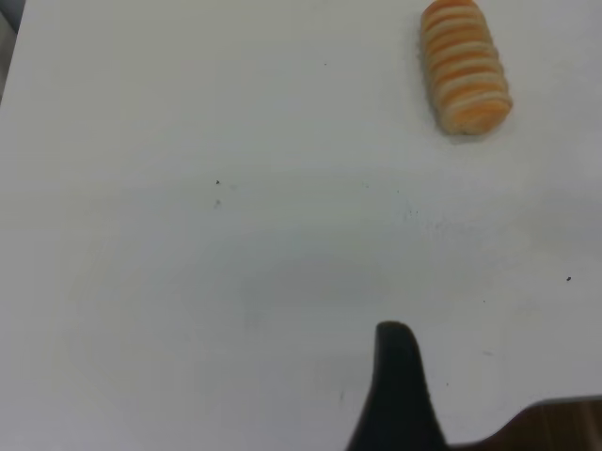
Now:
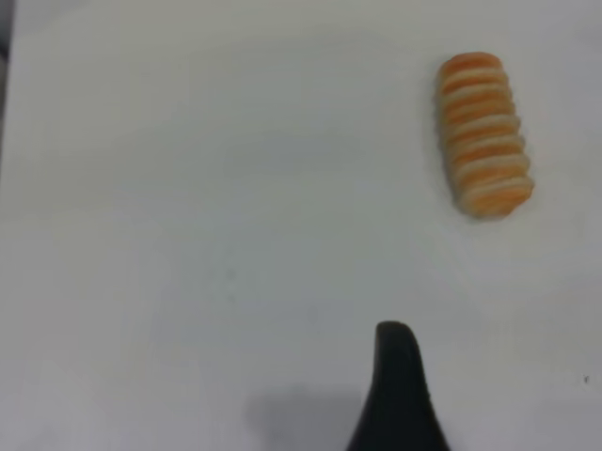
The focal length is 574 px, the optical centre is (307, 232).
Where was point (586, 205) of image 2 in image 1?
[563, 130]
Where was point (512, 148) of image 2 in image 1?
[490, 69]
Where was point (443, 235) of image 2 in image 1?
[426, 155]
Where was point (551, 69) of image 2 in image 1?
[526, 21]
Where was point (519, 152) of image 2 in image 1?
[498, 74]
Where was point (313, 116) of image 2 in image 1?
[303, 56]
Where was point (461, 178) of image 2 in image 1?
[442, 97]
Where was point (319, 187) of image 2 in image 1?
[306, 114]
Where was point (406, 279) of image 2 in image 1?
[390, 193]
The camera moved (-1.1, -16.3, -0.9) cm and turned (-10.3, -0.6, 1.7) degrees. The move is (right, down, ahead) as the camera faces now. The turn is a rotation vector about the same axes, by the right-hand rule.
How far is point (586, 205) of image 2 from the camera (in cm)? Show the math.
Same point in image 1: (563, 130)
Lens distortion: small
Without the rotation = (563, 130) rotated by (10.3, 0.6, -1.7) degrees = (579, 10)
Disparity in y = 10 - 205 = -195 px
Pixels from centre = 10 - 232 = -222 px
Depth = (focal length × move down - pixels from centre × move ahead) / disparity = (574 × (-16.3) - (-222) × (-0.9)) / (-195) = (-9356.2 - 199.8) / (-195) = -9556 / (-195) = 49.0 cm
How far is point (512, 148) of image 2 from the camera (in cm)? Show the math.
Same point in image 1: (490, 69)
Lens distortion: small
Without the rotation = (490, 69) rotated by (10.3, 0.6, -1.7) degrees = (503, -57)
Disparity in y = -57 - 148 = -205 px
Pixels from centre = -57 - 232 = -289 px
Depth = (focal length × move down - pixels from centre × move ahead) / disparity = (574 × (-16.3) - (-289) × (-0.9)) / (-205) = (-9356.2 - 260.1) / (-205) = -9616.3 / (-205) = 46.9 cm
